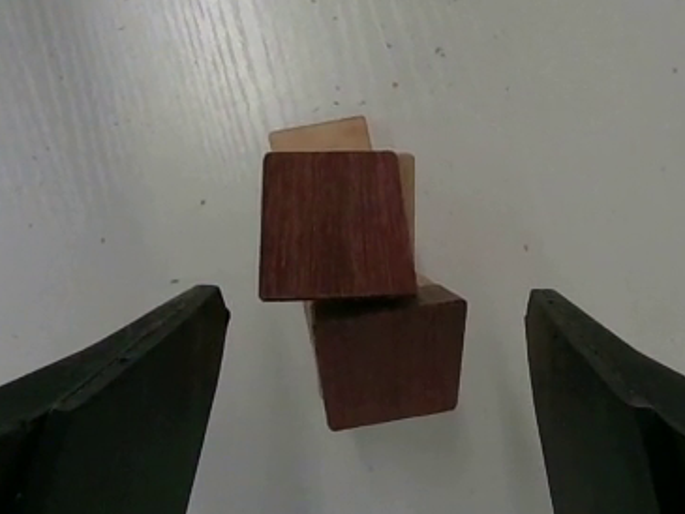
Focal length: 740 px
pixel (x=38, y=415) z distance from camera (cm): 8.6
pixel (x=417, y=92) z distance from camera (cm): 23.7
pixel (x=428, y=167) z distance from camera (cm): 23.9
